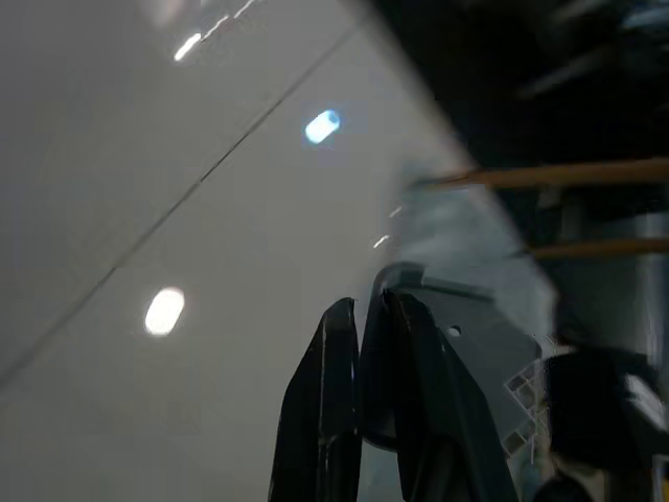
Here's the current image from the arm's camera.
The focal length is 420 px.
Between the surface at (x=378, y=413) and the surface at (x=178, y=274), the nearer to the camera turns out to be the surface at (x=378, y=413).
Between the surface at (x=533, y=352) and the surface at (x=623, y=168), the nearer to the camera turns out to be the surface at (x=533, y=352).
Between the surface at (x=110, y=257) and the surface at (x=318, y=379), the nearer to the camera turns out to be the surface at (x=318, y=379).
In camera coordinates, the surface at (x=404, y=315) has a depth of 0.092 m.
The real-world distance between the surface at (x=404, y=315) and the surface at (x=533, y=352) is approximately 0.052 m.
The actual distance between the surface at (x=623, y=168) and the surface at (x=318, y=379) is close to 0.986 m.
